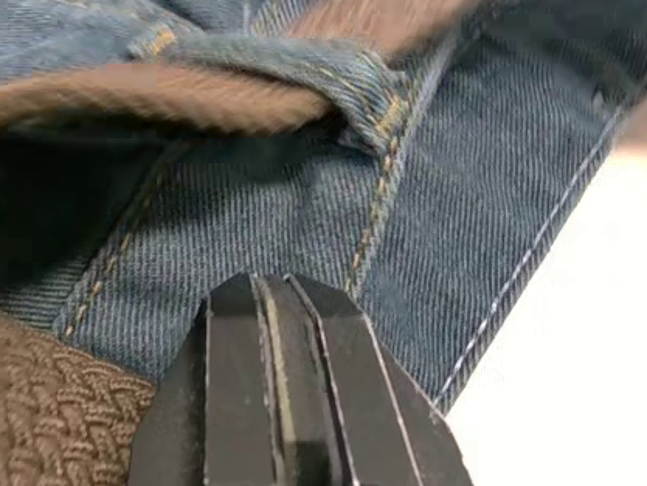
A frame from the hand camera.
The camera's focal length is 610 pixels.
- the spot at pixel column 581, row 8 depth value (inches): 5.5
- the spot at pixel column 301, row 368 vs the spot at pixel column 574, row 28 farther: spot at pixel column 574, row 28
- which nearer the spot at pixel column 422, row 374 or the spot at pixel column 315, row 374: spot at pixel column 315, row 374
